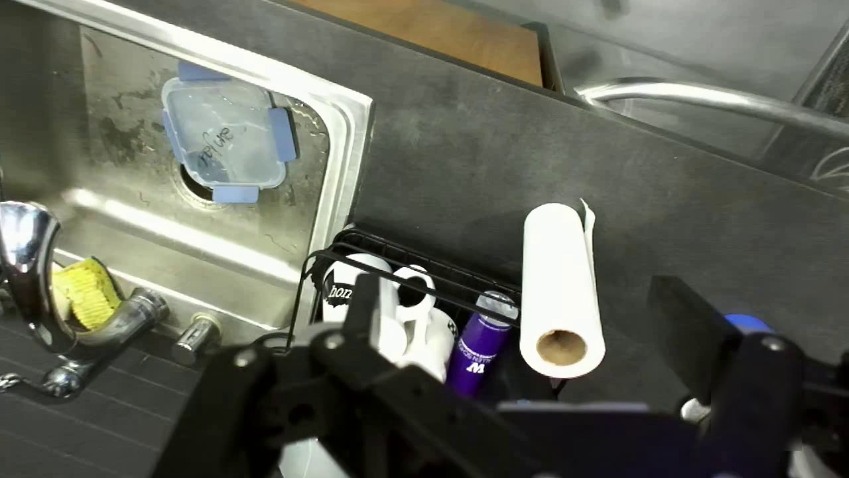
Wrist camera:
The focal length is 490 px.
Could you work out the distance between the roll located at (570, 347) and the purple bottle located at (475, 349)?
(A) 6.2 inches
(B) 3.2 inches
A
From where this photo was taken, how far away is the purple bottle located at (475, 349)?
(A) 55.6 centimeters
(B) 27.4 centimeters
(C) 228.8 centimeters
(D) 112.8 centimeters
A
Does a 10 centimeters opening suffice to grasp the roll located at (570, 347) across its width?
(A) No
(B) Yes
B
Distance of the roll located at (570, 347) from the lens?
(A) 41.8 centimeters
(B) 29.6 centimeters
A
